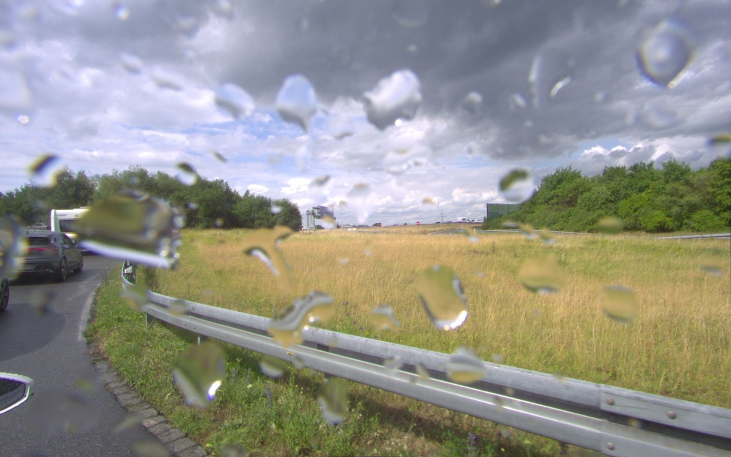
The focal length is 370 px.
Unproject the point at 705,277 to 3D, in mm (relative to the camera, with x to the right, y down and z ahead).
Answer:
(13168, 1582, 14492)

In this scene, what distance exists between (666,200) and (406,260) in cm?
4266

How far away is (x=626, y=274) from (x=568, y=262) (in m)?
3.08

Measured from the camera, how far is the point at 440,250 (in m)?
24.3

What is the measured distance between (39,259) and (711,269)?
26.0m

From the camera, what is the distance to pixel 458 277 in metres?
15.1

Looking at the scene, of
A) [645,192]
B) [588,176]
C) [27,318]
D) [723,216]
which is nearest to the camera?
[27,318]

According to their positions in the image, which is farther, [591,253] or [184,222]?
[184,222]

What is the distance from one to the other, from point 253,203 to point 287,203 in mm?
6922

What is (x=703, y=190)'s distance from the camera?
137ft

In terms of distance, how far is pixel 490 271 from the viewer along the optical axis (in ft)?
56.9

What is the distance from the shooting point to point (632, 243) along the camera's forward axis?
2737 cm

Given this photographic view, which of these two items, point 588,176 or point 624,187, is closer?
point 624,187

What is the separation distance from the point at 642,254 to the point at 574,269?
30.1 ft

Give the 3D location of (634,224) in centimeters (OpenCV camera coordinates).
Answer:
(3384, -129, 4717)

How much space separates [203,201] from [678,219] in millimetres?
68709

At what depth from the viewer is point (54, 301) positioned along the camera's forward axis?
8.25 meters

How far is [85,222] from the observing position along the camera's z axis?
21265 millimetres

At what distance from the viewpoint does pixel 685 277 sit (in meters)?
15.4

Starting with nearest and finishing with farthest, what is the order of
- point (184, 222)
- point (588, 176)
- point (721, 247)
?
1. point (721, 247)
2. point (588, 176)
3. point (184, 222)

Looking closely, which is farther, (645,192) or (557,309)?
(645,192)

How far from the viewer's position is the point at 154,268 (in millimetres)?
14476

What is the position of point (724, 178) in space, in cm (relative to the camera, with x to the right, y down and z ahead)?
(3911, -594, 4081)
